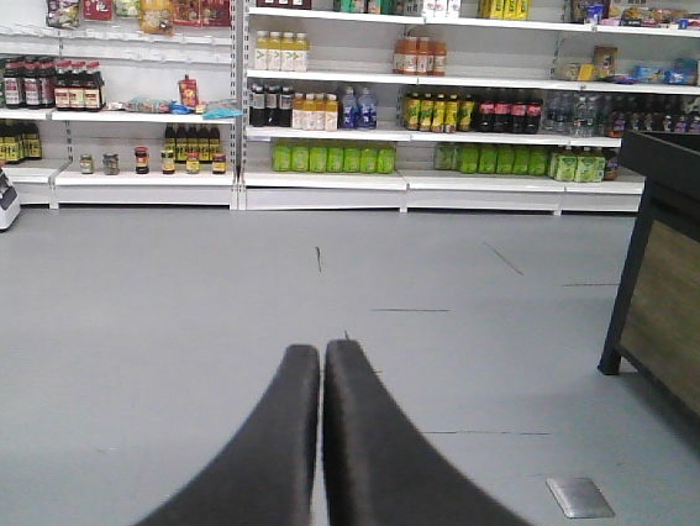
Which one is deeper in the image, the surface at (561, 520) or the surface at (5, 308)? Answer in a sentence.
Given the surface at (5, 308) and the surface at (561, 520), the farther one from the lens is the surface at (5, 308).
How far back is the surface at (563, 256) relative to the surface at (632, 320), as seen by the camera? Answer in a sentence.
The surface at (563, 256) is more remote from the camera than the surface at (632, 320) by 104 cm.
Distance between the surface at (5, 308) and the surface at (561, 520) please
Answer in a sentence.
The surface at (5, 308) and the surface at (561, 520) sit about 185 cm from each other.
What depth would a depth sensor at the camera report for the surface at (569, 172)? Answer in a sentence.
The depth of the surface at (569, 172) is 344 cm.
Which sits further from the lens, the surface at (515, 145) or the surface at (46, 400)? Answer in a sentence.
Of the surface at (46, 400) and the surface at (515, 145), the one sitting further away is the surface at (515, 145).
